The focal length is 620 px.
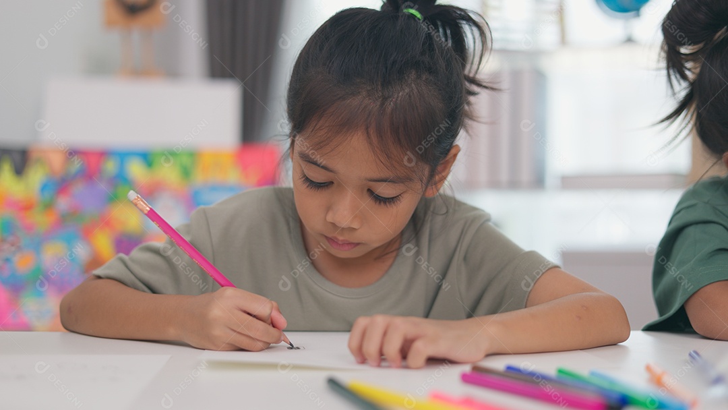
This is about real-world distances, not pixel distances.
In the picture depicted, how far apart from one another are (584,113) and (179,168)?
182 centimetres

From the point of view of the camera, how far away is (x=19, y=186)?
7.70 feet

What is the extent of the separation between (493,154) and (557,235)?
48cm

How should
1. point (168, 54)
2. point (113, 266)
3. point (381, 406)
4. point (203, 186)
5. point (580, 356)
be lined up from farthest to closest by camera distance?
1. point (168, 54)
2. point (203, 186)
3. point (113, 266)
4. point (580, 356)
5. point (381, 406)

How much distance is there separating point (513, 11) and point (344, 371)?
8.58ft

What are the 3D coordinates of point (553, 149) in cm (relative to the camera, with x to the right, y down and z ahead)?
(88, -26, 289)

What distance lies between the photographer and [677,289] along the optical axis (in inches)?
36.3

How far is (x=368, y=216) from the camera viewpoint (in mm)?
828

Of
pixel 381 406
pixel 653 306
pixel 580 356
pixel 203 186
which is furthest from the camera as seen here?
pixel 203 186

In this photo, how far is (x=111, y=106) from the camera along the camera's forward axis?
108 inches

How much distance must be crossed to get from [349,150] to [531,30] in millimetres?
2347

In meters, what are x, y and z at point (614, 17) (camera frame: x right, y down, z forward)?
(0.97, -0.73, 2.42)

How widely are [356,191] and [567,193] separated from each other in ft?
7.29

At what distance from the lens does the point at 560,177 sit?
2611mm

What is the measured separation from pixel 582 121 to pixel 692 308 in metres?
2.12

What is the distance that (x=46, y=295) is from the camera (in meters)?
2.40

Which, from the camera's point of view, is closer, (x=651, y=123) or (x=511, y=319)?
(x=511, y=319)

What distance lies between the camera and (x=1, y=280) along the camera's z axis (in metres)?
2.29

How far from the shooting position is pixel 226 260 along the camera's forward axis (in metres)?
1.01

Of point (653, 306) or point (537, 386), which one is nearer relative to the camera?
point (537, 386)

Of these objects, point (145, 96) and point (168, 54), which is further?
point (168, 54)

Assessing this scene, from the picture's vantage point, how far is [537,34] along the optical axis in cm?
290

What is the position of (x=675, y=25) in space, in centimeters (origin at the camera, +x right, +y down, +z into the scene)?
(52, -30, 104)
